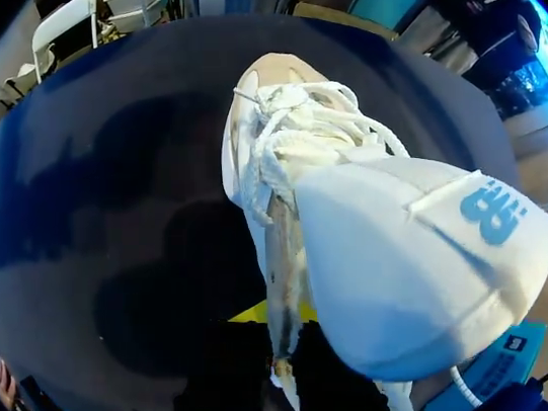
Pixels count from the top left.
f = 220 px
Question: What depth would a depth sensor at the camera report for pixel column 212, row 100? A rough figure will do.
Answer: Depth: 0.18 m.

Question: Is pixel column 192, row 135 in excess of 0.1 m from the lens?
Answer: yes

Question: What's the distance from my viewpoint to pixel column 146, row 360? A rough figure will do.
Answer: That's 0.13 m.

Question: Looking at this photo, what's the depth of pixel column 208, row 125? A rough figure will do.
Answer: About 0.18 m from the camera.

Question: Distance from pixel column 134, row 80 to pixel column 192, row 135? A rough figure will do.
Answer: roughly 0.12 m

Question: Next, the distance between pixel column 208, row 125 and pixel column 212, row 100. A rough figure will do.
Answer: That's roughly 0.03 m.

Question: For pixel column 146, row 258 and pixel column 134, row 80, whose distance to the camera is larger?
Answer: Pixel column 134, row 80 is the farther one.

